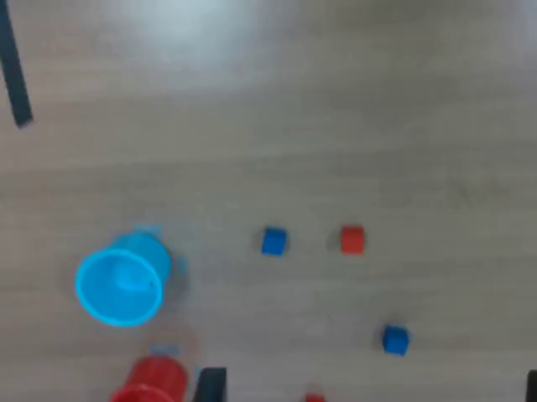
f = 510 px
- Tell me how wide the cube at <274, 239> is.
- 2.7 cm
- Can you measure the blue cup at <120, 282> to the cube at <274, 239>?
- 21.4 cm
